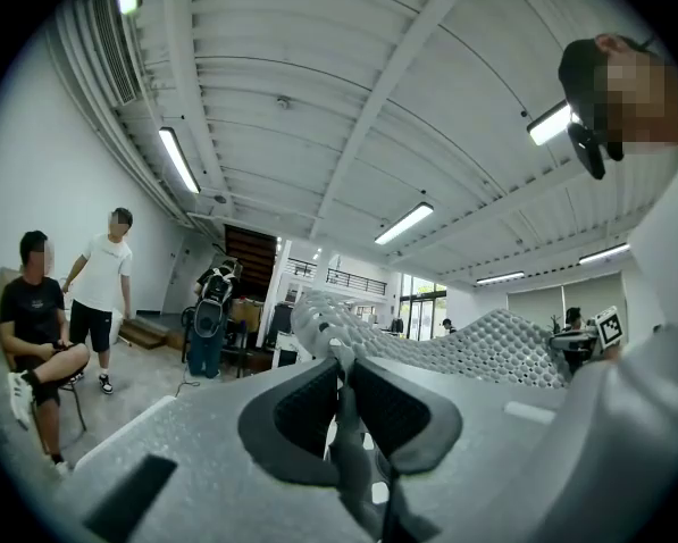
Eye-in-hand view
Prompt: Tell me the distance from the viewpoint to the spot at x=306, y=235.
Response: About 3548 millimeters.

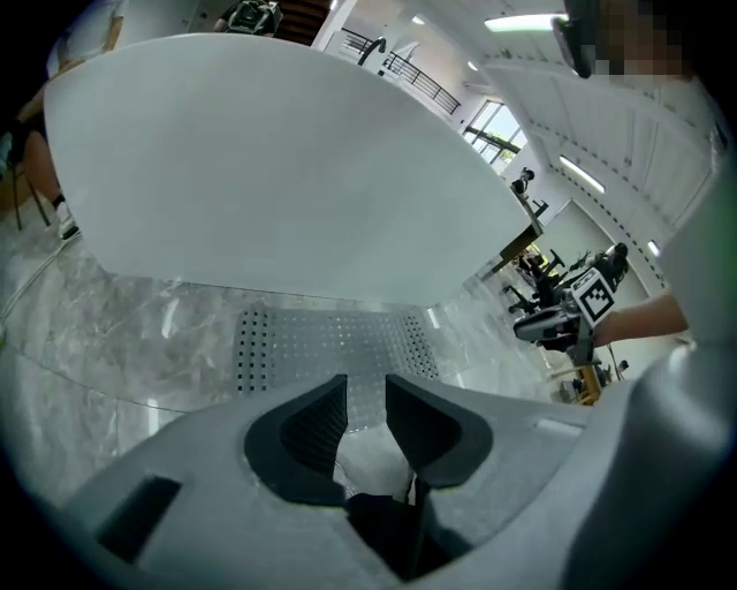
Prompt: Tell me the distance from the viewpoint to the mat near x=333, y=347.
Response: About 509 millimeters.

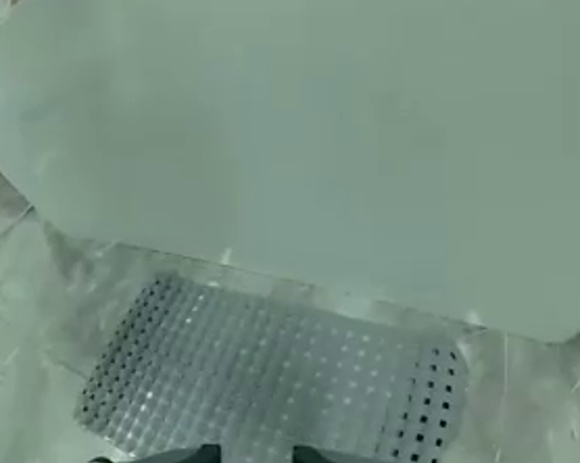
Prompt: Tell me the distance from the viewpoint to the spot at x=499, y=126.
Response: About 262 millimeters.

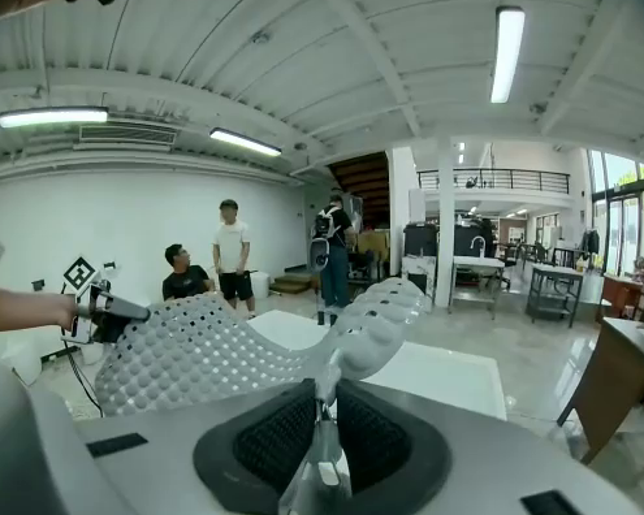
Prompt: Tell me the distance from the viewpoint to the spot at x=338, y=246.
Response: About 2769 millimeters.

